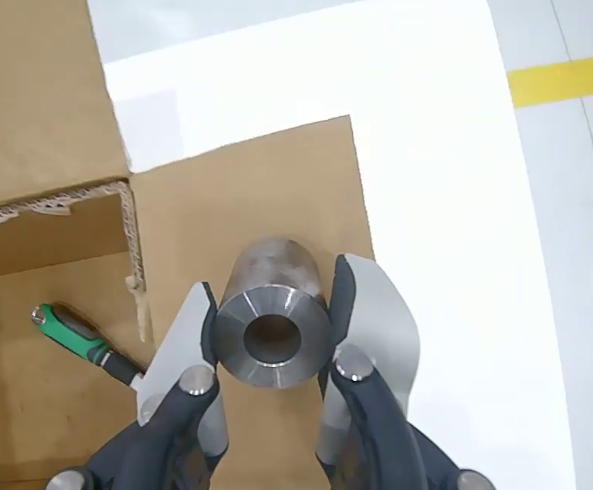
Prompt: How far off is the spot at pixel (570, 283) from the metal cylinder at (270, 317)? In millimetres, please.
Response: about 962 millimetres

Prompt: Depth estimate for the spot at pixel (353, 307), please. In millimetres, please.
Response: about 101 millimetres

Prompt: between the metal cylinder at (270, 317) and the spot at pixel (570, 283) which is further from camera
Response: the spot at pixel (570, 283)

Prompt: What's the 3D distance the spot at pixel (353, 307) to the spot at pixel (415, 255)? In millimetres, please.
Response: about 261 millimetres

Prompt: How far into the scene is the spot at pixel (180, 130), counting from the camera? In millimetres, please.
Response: about 373 millimetres

